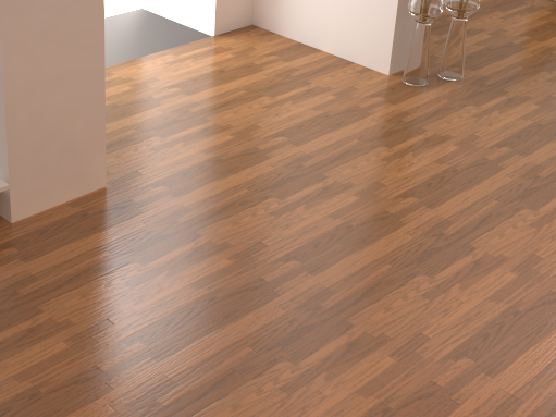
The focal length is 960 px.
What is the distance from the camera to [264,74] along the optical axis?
18.3 ft

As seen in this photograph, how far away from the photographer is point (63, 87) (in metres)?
3.90

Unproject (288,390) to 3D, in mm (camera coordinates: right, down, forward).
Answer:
(33, 595, 3235)

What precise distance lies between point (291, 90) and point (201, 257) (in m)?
1.79

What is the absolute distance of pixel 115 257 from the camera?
151 inches

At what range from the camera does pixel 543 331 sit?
143 inches

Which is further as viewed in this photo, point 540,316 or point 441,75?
point 441,75

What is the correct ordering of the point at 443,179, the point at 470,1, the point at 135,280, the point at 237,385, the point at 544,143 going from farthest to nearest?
the point at 470,1, the point at 544,143, the point at 443,179, the point at 135,280, the point at 237,385

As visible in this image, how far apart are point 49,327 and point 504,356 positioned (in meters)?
1.60

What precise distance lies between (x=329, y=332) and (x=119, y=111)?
6.69 ft

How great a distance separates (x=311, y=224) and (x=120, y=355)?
1.17 m

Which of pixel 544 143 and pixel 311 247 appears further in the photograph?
pixel 544 143

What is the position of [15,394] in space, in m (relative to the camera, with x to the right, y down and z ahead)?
(-0.84, 0.60, 3.11)

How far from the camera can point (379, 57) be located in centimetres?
570

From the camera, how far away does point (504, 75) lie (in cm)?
581

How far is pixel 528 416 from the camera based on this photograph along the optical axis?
10.6 ft

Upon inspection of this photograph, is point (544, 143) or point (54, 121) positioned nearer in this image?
point (54, 121)

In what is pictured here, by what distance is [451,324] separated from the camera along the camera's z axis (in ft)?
11.9

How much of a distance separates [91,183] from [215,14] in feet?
7.06

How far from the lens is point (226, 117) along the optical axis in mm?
5044

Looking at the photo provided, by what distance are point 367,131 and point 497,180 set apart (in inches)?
28.9

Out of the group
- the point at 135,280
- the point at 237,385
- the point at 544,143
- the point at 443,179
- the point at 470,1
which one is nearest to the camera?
the point at 237,385

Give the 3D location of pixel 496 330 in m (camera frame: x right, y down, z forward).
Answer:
(0.79, 0.44, 3.61)
